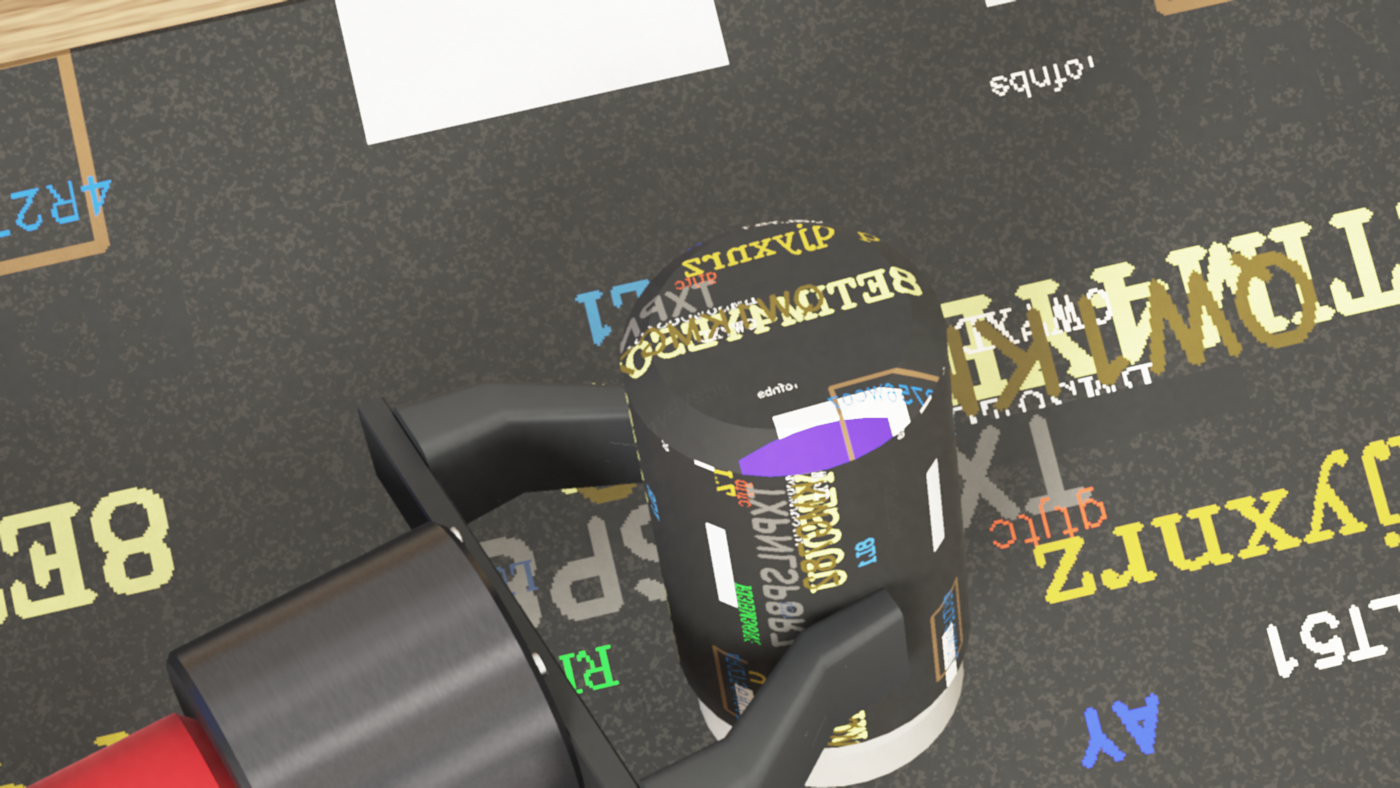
Q: I'm wondering how far point x=393, y=578 is from the jar seen at x=802, y=469. Roughly is fine.
A: 8 cm
Q: I'm wondering how far point x=815, y=165 is from point x=428, y=563. Roughly is fine.
A: 20 cm
Q: I'm wondering how far point x=521, y=593 is from point x=294, y=759. Roughly is fine.
A: 17 cm
Q: I'm wondering how far point x=467, y=730 is from point x=1029, y=399. Roughly is fine.
A: 21 cm
Q: Hey, which is nearer the camera, the jar seen at x=802, y=469 or point x=1029, y=399?
A: The jar seen at x=802, y=469
Q: Is point x=393, y=578 nearer to the point the photo was taken from than point x=815, y=165?
A: Yes
